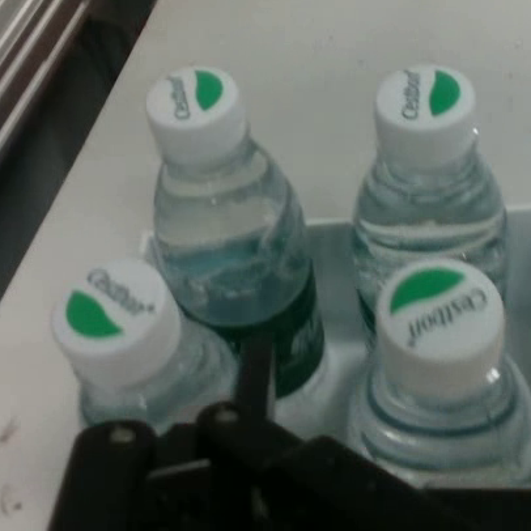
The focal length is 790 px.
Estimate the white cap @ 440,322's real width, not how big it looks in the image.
3.1cm
